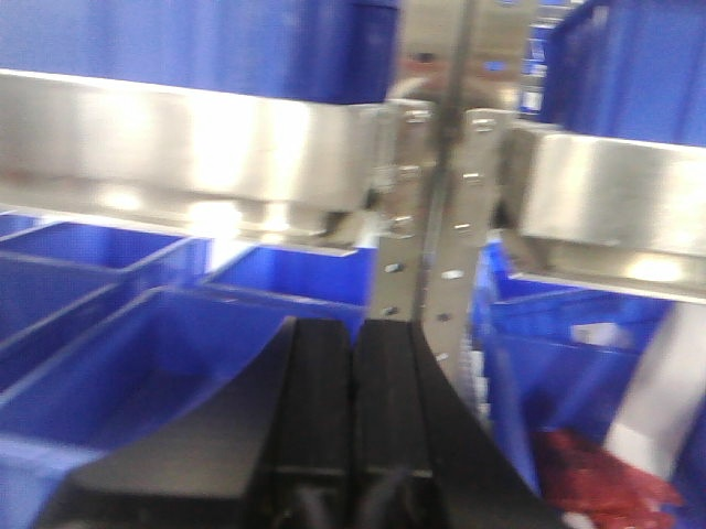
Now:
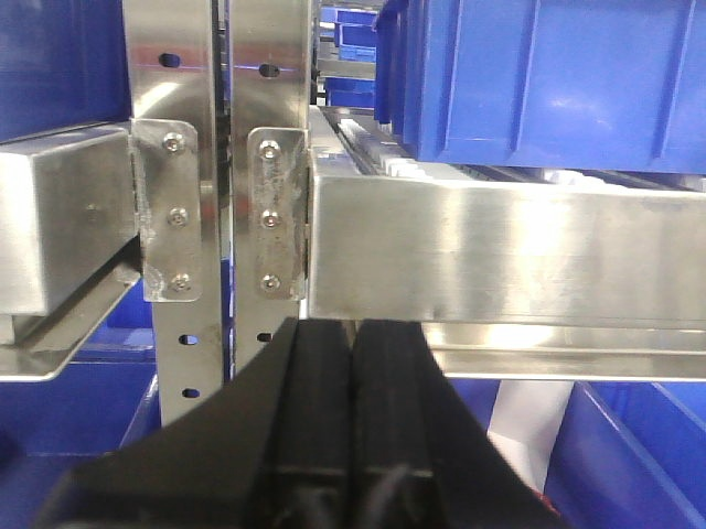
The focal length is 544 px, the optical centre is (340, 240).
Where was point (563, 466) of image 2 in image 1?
[691, 463]
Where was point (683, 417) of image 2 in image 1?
out of view
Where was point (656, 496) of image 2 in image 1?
out of view
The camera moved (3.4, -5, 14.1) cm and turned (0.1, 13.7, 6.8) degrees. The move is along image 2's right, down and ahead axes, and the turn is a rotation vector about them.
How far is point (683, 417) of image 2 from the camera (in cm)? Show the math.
In image 1: out of view, so can't triangulate
Depth by eye ≈ 77.8 cm
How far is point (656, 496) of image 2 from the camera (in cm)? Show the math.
In image 1: out of view, so can't triangulate
Depth by eye ≈ 74.3 cm
